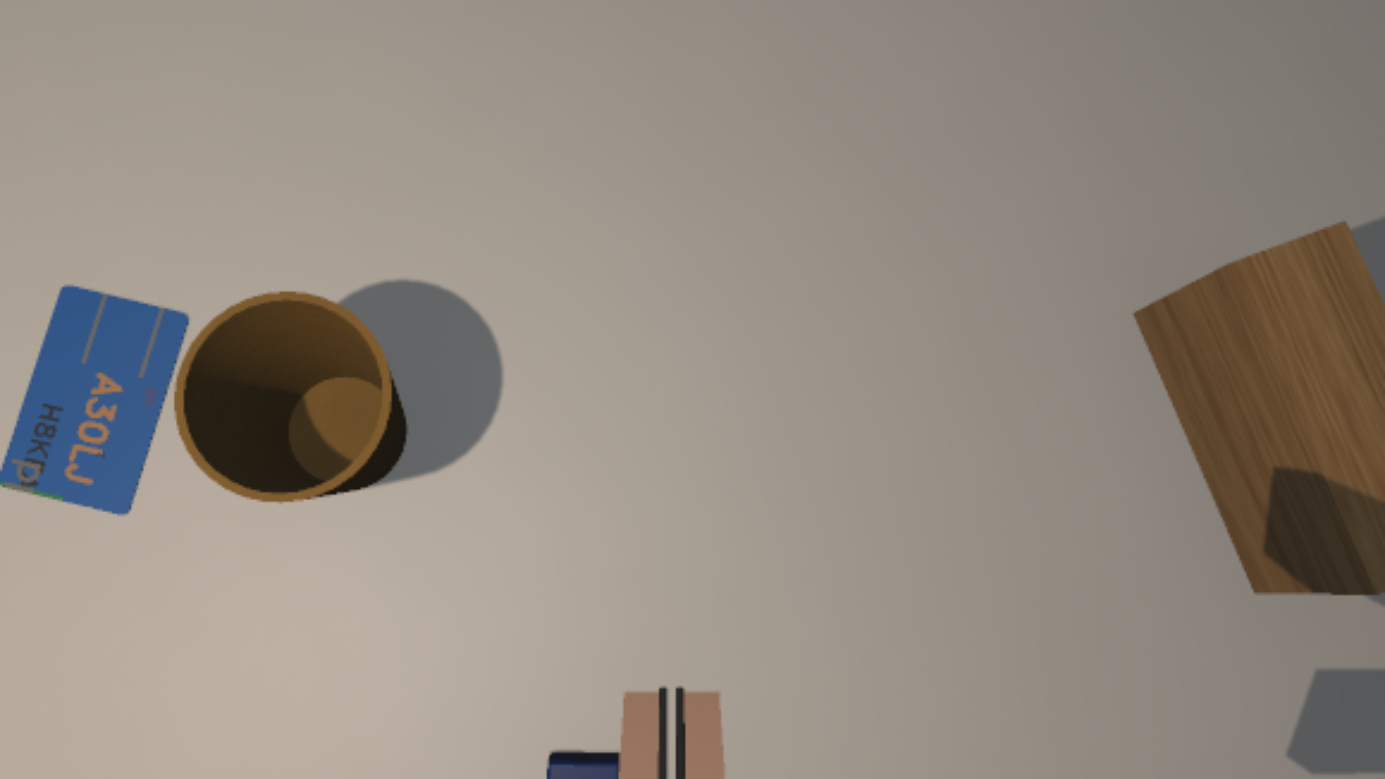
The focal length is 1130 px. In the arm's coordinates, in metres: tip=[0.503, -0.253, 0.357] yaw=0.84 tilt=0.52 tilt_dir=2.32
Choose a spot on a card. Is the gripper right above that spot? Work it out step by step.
Card: pixel (94, 400)
Where the gripper would land: (629, 633)
Error right in the image ≈ -0.218 m
Error up in the image ≈ 0.093 m
Image right, in the arm's axes = (cos(yaw), sin(yaw)) = (cos(0.84), sin(0.84)) = (0.667, 0.745)
Image up, in the arm's axes = (-sin(yaw), cos(yaw)) = (-0.745, 0.667)
Move = error right × image right + error up × image up = -0.218 × (0.667, 0.745) + 0.093 × (-0.745, 0.667) = (-0.215, -0.100) m
Goal = tip + move = (0.503, -0.253) + (-0.215, -0.100) = (0.288, -0.353) m
Length of the move = √((-0.215)² + (-0.100)²) = 0.237 m
Lined up (within 0.02 m)? 0.237 ≥ 0.02, so no
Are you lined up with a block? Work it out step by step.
Block: pixel (1302, 416)
Where the gripper would land: (629, 633)
Error right in the image ≈ 0.242 m
Error up in the image ≈ 0.080 m
Image right, in the arm's axes = (cos(yaw), sin(yaw)) = (cos(0.84), sin(0.84)) = (0.667, 0.745)
Image up, in the arm's axes = (-sin(yaw), cos(yaw)) = (-0.745, 0.667)
Move = error right × image right + error up × image up = 0.242 × (0.667, 0.745) + 0.080 × (-0.745, 0.667) = (0.102, 0.234) m
Goal = tip + move = (0.503, -0.253) + (0.102, 0.234) = (0.605, -0.019) m
Length of the move = √(0.102² + 0.234²) = 0.255 m
Lined up (within 0.02 m)? 0.255 ≥ 0.02, so no
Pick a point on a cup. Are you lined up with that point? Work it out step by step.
Cup: pixel (290, 400)
Where the gripper would land: (629, 633)
Error right in the image ≈ -0.137 m
Error up in the image ≈ 0.092 m
Image right, in the arm's axes = (cos(yaw), sin(yaw)) = (cos(0.84), sin(0.84)) = (0.667, 0.745)
Image up, in the arm's axes = (-sin(yaw), cos(yaw)) = (-0.745, 0.667)
Move = error right × image right + error up × image up = -0.137 × (0.667, 0.745) + 0.092 × (-0.745, 0.667) = (-0.160, -0.041) m
Goal = tip + move = (0.503, -0.253) + (-0.160, -0.041) = (0.343, -0.294) m
Length of the move = √((-0.160)² + (-0.041)²) = 0.165 m
Lined up (within 0.02 m)? 0.165 ≥ 0.02, so no
